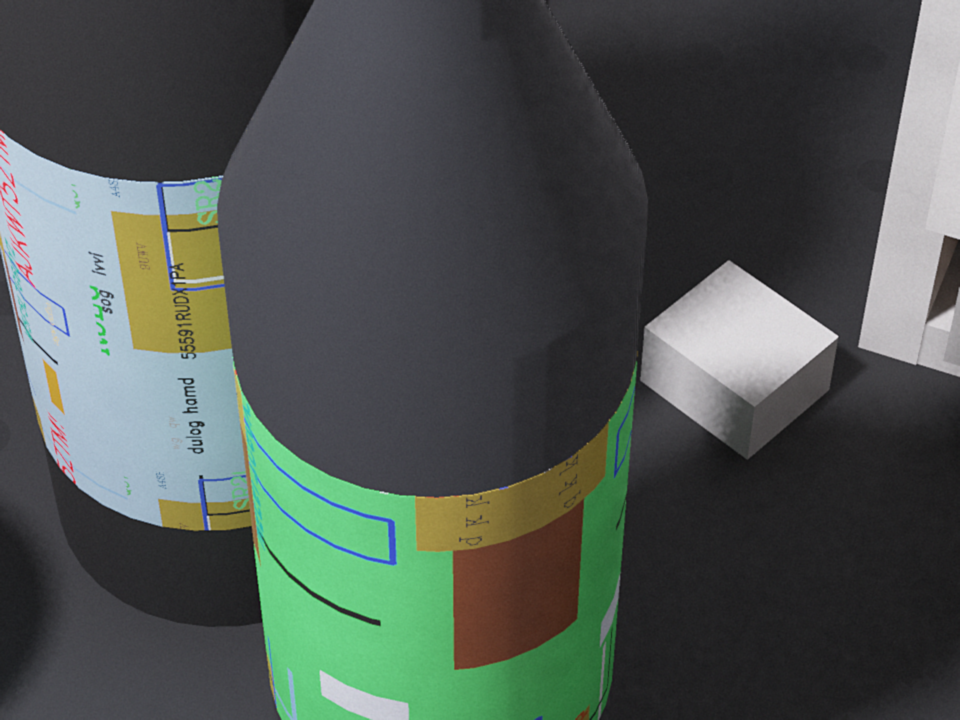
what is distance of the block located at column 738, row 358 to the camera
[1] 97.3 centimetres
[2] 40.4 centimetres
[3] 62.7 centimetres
[3]
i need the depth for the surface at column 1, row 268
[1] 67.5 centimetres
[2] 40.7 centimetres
[1]
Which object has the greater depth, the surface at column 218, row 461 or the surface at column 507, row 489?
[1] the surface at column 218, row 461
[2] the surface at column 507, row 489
[1]
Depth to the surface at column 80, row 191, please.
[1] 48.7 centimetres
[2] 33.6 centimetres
[1]
